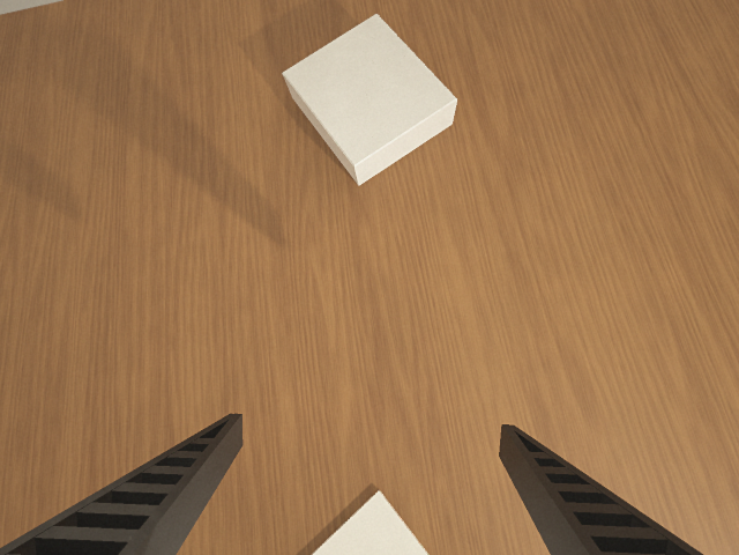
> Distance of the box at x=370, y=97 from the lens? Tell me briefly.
20.4 cm from the camera.
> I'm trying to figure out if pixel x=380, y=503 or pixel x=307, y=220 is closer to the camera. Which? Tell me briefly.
Pixel x=380, y=503 is the nearer one.
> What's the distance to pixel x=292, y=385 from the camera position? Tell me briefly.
It's roughly 19.1 cm from the lens.
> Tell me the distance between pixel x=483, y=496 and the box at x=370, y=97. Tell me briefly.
Just about 23.1 cm.
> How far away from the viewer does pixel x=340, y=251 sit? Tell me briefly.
Roughly 20.7 cm.
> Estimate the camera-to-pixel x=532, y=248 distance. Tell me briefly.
About 19.6 cm from the camera.
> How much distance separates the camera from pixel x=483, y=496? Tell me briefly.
Maybe 16.9 cm.
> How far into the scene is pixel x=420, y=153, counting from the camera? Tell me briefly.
It's 21.8 cm away.
